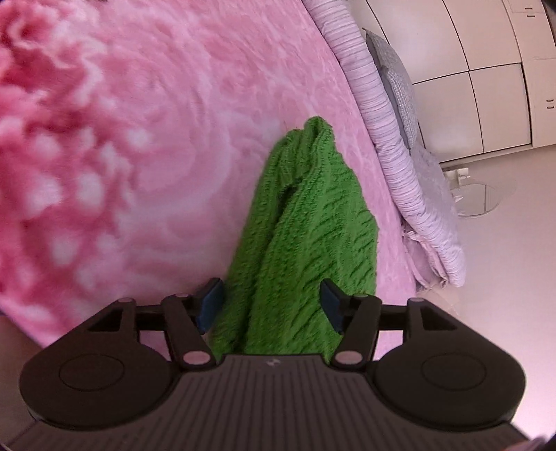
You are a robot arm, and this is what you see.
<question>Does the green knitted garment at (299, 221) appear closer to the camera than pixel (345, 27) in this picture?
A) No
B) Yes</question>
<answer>B) Yes</answer>
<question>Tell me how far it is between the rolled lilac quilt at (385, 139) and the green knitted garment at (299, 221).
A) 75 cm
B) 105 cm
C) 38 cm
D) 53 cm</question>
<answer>A) 75 cm</answer>
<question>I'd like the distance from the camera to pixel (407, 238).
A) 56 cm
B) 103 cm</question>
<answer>B) 103 cm</answer>
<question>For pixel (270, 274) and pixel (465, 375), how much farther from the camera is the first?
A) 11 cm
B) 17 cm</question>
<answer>A) 11 cm</answer>
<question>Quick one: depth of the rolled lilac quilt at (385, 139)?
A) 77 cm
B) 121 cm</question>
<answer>A) 77 cm</answer>
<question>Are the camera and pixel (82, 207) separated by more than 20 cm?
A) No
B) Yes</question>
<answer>A) No</answer>
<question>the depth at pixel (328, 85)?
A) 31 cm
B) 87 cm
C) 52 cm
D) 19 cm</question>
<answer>C) 52 cm</answer>
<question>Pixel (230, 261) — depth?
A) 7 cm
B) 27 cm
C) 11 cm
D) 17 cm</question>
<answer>D) 17 cm</answer>
